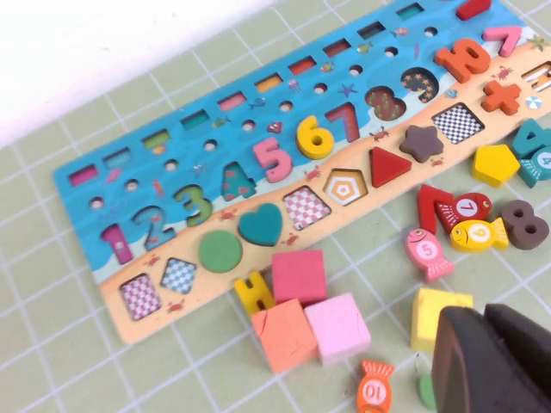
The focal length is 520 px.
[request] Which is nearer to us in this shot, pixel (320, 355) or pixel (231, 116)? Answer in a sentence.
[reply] Pixel (320, 355) and pixel (231, 116) differ in depth, and the closer of them is pixel (320, 355).
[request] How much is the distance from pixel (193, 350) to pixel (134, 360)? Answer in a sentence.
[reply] As the crow flies, pixel (193, 350) to pixel (134, 360) is 4.6 centimeters.
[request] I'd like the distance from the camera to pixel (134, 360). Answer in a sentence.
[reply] Measured from the camera, pixel (134, 360) is 40.9 centimeters away.
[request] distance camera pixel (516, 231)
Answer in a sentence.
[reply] The estimated depth of pixel (516, 231) from the camera is 39.0 centimeters.
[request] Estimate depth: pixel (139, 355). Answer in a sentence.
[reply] The distance from the camera to pixel (139, 355) is 41.0 centimeters.
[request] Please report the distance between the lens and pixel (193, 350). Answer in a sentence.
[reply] From the lens, pixel (193, 350) is about 40.8 centimeters away.
